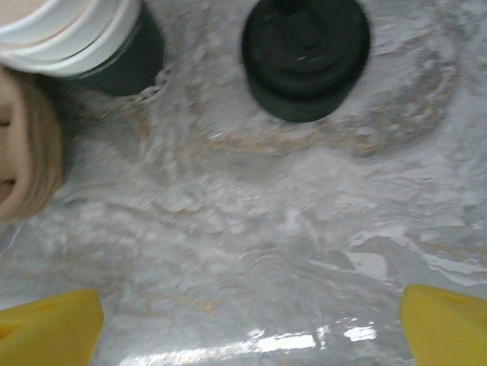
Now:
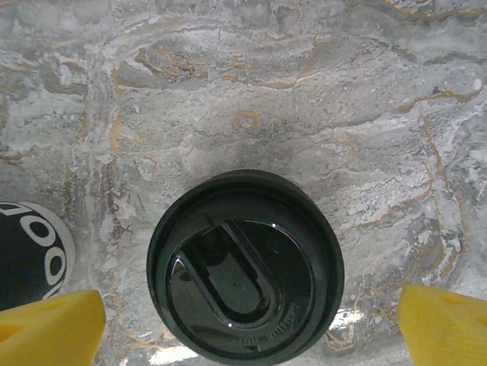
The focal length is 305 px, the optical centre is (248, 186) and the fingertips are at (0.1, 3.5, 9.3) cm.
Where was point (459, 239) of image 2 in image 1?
[453, 67]
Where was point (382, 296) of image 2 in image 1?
[398, 108]
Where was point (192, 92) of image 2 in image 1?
out of view
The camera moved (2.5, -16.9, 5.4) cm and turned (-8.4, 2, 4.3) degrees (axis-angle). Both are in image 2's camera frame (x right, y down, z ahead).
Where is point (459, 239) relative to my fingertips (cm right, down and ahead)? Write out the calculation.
Same point in image 1: (453, 67)
Lens distortion: small
Without the rotation = (453, 67) rotated by (8.4, -2, -4.3) degrees = (441, 0)
Parallax in y = 0 - 239 = -239 px
Pixels from centre = 0 - 186 = -186 px
Depth = (focal length * move down - pixels from centre * move ahead) / parallax = (305 * (-16.9) - (-186) * 5.4) / (-239) = (-5154.5 - (-1004.4)) / (-239) = -4150.1 / (-239) = 17.4 cm
Right of the camera: about 12.2 cm
Down from the camera: about 3.1 cm
From the fingertips = (right, down, depth) - fingertips = (12.2, 3.1, 17.4) - (0.1, 3.5, 9.3) = (12.1, -0.4, 8.1) cm
If I closed now, would that point be between the fingertips? no
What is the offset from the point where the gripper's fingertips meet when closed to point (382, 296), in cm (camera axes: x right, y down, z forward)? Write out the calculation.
Same point in image 1: (398, 108)
Lens distortion: small
Without the rotation = (398, 108) rotated by (8.4, -2, -4.3) degrees = (384, 49)
Parallax in y = 49 - 296 = -247 px
Pixels from centre = 49 - 186 = -137 px
Depth = (focal length * move down - pixels from centre * move ahead) / parallax = (305 * (-16.9) - (-137) * 5.4) / (-247) = (-5154.5 - (-739.8)) / (-247) = -4414.7 / (-247) = 17.9 cm
Right of the camera = (x - centre x) * depth / focal length = (382 - 248) * 17.9 / 305 = 7.9 cm
Down from the camera = (y - centre y) * depth / focal length = (296 - 186) * 17.9 / 305 = 6.5 cm
From the fingertips = (right, down, depth) - fingertips = (7.9, 6.5, 17.9) - (0.1, 3.5, 9.3) = (7.8, 3.0, 8.6) cm
If I closed now, would that point be between the fingertips? no
